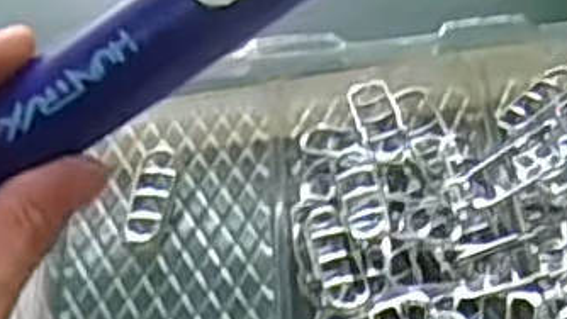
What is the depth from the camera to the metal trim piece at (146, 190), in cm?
49.6
